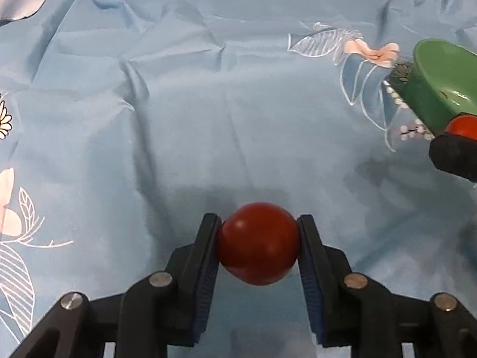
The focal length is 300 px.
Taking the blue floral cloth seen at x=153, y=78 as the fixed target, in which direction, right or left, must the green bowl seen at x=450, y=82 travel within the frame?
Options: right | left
left
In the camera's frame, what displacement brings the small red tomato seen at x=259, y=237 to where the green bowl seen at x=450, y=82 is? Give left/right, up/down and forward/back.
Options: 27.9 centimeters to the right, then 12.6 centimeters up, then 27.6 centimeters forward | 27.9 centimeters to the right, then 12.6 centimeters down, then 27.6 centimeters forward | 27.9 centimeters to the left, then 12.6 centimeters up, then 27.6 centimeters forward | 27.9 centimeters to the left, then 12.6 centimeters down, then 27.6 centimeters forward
27.9 centimeters to the right, then 12.6 centimeters up, then 27.6 centimeters forward
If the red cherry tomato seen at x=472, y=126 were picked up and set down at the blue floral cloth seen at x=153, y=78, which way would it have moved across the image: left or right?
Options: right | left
left
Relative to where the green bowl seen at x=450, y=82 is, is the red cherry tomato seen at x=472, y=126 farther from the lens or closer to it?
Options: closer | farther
closer
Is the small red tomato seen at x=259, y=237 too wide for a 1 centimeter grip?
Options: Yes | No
Yes
